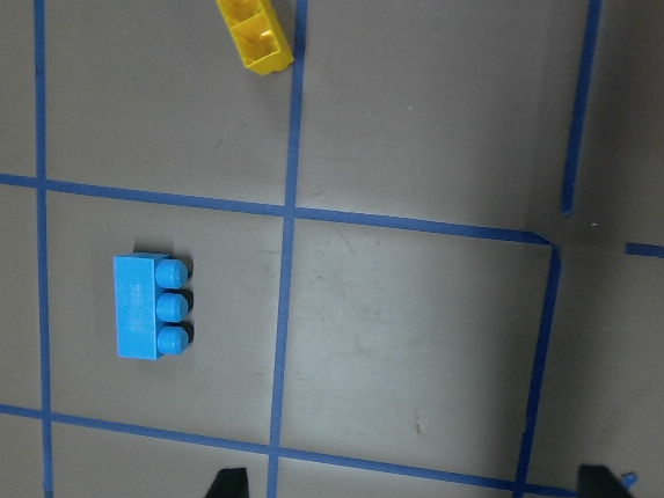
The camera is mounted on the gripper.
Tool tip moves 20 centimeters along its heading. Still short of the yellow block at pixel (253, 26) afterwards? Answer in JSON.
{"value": true}

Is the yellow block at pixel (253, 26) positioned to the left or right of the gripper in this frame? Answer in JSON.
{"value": "left"}

